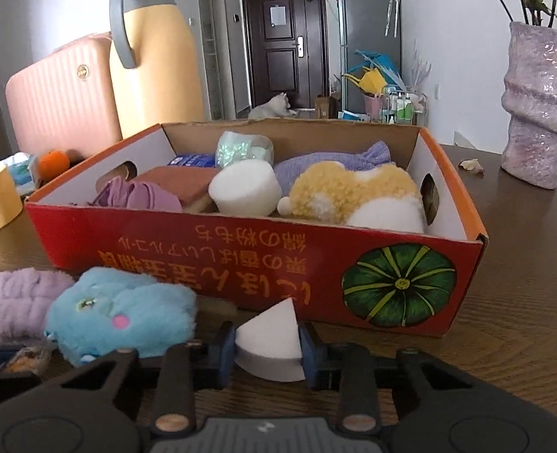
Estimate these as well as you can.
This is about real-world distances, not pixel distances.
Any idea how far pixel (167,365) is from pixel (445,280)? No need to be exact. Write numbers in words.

Thirteen centimetres.

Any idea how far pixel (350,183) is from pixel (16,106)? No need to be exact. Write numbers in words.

Sixty-eight centimetres.

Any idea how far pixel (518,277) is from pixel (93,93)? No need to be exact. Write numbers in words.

Sixty-three centimetres.

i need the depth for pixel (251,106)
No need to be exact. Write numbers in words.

Four hundred fifty-eight centimetres.

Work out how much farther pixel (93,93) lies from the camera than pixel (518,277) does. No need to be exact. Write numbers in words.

Twenty-four centimetres.

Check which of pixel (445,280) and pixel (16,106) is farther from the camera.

Pixel (16,106).

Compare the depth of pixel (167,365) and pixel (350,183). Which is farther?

Pixel (350,183).

